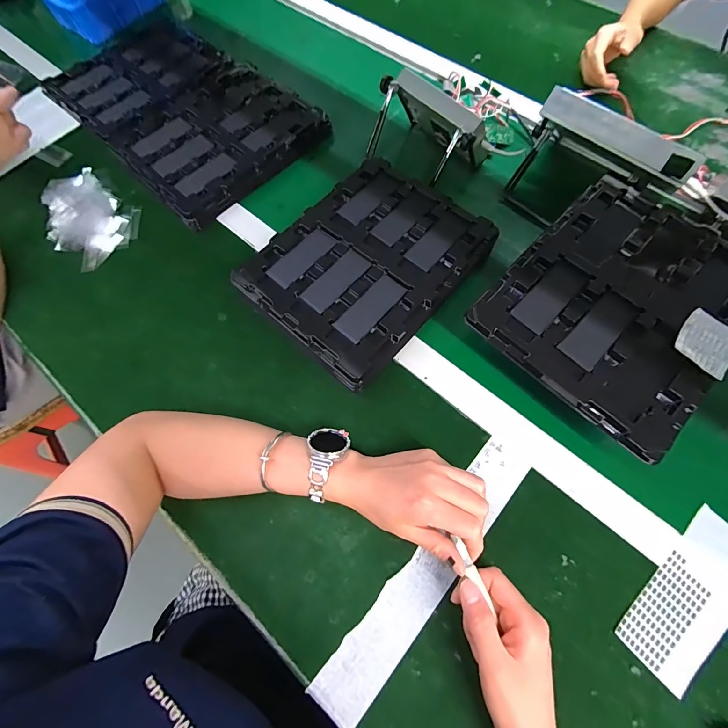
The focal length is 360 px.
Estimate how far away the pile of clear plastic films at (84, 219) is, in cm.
53.8
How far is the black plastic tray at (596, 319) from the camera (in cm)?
37.9
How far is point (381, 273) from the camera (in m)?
0.445
